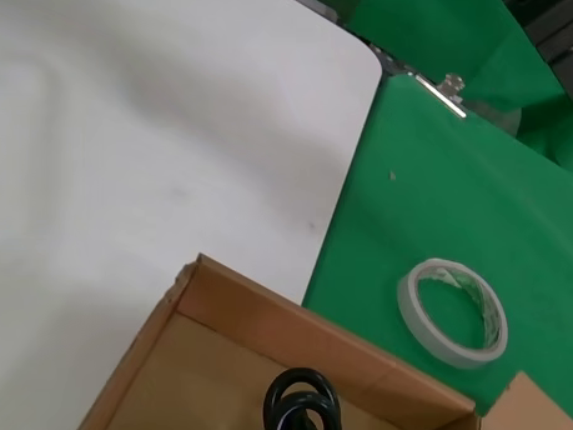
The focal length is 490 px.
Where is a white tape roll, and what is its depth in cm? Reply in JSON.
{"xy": [452, 273], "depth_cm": 40.8}
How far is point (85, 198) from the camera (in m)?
0.31
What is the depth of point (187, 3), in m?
0.48
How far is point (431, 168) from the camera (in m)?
0.50
